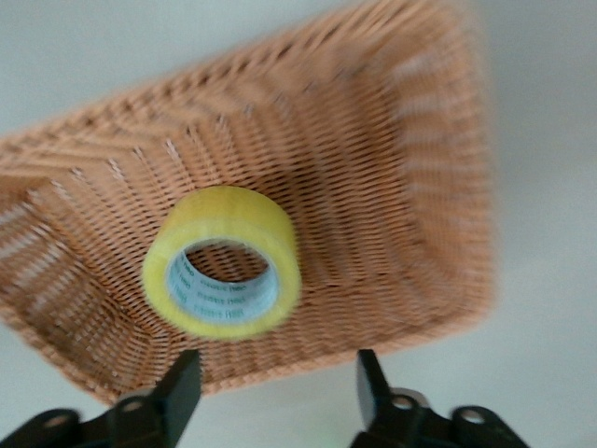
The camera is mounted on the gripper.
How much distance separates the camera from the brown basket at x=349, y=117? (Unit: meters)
The camera is 0.257 meters from the brown basket at x=349, y=117.

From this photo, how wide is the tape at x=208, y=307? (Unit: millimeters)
Close to 103 millimeters.

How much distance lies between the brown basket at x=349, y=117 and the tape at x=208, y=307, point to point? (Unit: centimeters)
The distance is about 18.2 centimeters.

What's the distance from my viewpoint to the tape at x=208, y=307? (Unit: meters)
The depth is 0.290 meters.

